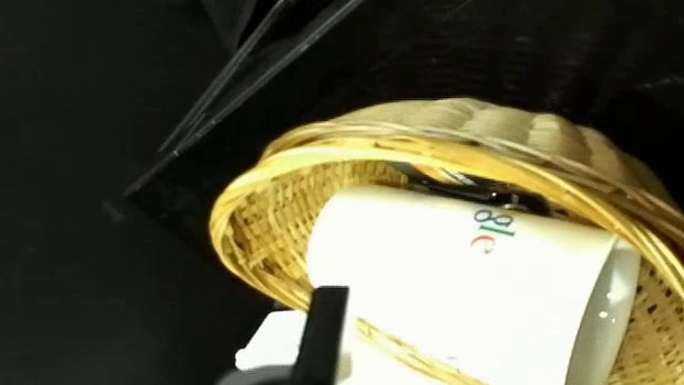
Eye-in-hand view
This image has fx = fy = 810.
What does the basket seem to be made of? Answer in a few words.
Woven wicker or cane
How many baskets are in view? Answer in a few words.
One basket
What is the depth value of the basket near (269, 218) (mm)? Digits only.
377
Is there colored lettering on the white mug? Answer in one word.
Yes
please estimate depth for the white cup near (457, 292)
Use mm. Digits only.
318
